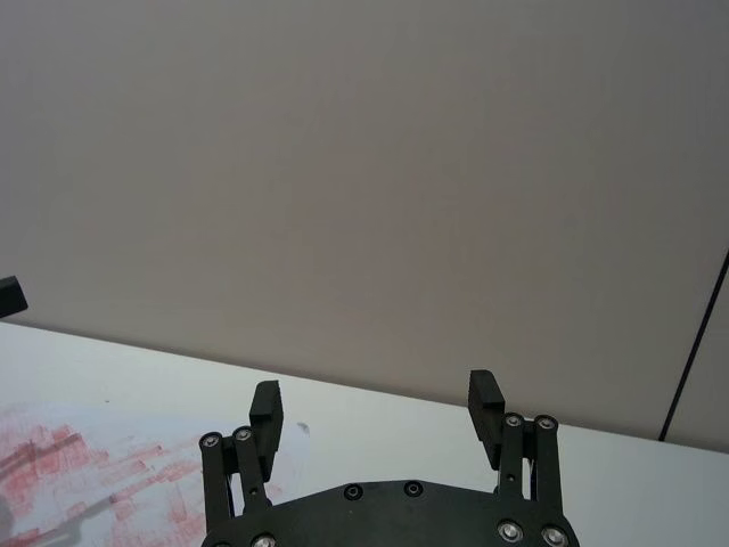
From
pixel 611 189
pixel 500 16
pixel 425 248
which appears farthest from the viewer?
pixel 425 248

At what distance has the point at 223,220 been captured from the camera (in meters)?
0.42

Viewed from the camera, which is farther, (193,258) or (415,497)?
(193,258)

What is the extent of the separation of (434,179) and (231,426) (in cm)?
28.0

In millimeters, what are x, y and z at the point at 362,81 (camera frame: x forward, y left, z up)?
(333, 0, 143)

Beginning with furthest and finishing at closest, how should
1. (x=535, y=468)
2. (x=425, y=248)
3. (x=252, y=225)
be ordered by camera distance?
(x=252, y=225), (x=425, y=248), (x=535, y=468)

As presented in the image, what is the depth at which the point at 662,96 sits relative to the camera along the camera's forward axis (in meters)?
0.29

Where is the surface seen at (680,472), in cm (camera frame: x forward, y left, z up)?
(37.5, -26.8, -16.8)

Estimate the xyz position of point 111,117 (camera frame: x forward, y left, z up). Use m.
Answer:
(0.399, 0.225, 0.140)

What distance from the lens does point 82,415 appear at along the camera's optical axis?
0.41m

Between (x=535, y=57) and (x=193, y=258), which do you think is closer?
(x=535, y=57)

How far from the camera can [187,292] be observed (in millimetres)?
468

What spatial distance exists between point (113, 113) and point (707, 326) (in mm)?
530

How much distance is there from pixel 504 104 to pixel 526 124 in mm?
22

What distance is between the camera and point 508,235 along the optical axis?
358 millimetres

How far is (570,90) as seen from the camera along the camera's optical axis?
30.2 centimetres

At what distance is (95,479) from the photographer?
1.138 feet

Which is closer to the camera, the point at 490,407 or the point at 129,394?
the point at 490,407

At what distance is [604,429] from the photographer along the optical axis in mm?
418

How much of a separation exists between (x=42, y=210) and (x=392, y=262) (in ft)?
1.23

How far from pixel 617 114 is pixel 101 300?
20.79 inches

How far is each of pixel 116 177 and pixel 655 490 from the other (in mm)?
548

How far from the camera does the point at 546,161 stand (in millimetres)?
326
